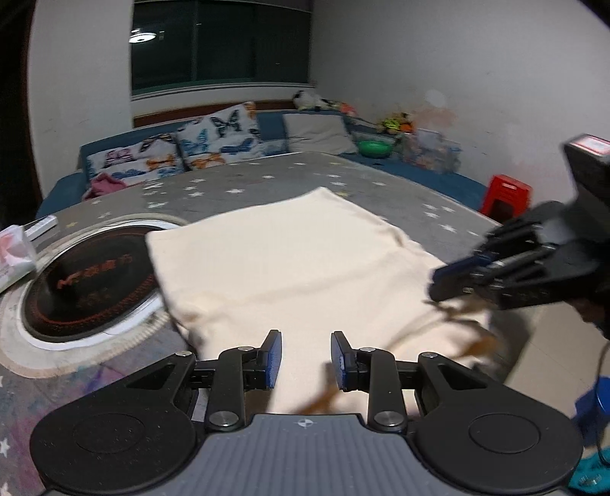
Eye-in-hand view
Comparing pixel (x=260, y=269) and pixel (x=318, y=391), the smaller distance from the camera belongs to pixel (x=318, y=391).
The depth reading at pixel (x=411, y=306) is 22 cm.
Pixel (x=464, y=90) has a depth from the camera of 157 cm.
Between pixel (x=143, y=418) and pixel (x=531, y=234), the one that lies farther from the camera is pixel (x=531, y=234).
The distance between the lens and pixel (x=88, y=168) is 128 cm.
